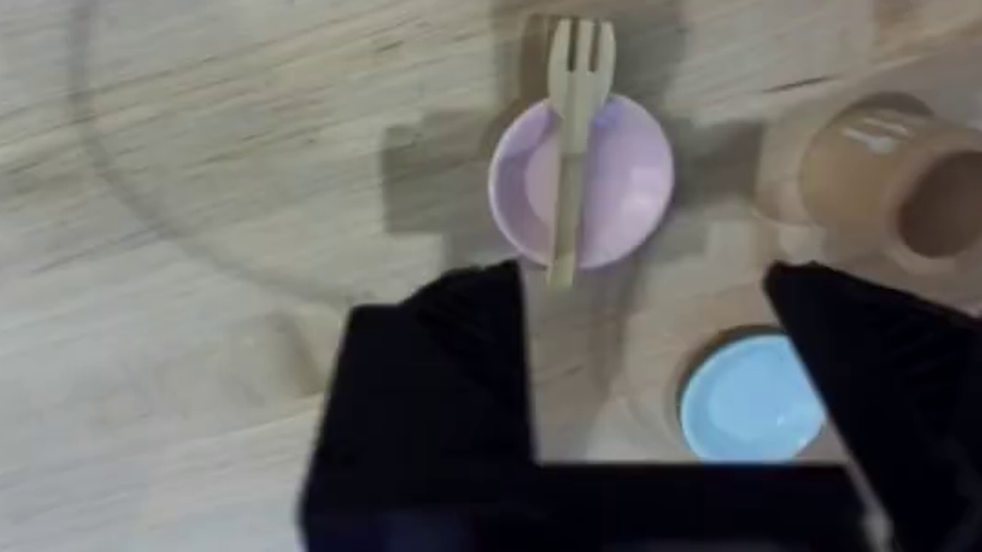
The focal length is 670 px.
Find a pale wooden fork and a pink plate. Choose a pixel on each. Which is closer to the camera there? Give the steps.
Pale wooden fork: at (582, 59), depth ~ 25.7 cm
Pink plate: at (631, 158), depth ~ 28.4 cm
Depths: 25.7 < 28.4
Closer: pale wooden fork
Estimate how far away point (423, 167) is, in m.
0.28
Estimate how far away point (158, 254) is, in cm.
28.4
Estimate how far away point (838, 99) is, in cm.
29.3
